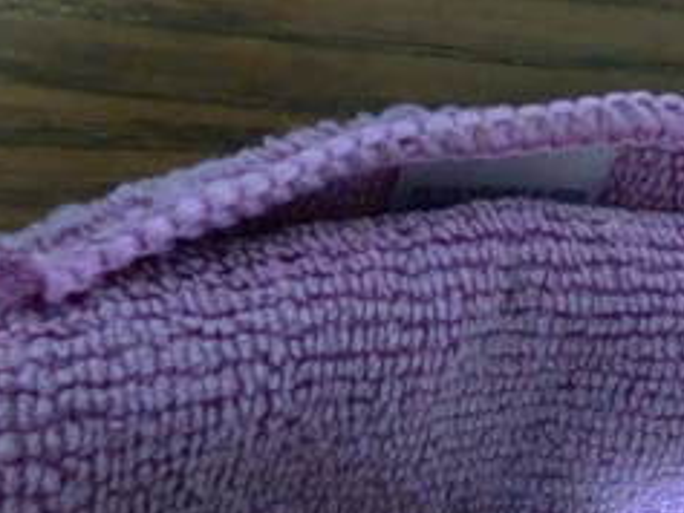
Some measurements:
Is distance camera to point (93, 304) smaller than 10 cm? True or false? True.
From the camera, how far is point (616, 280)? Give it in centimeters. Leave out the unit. 8.0
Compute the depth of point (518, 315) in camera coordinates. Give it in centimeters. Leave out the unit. 7.8
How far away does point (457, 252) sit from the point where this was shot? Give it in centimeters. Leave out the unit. 7.8
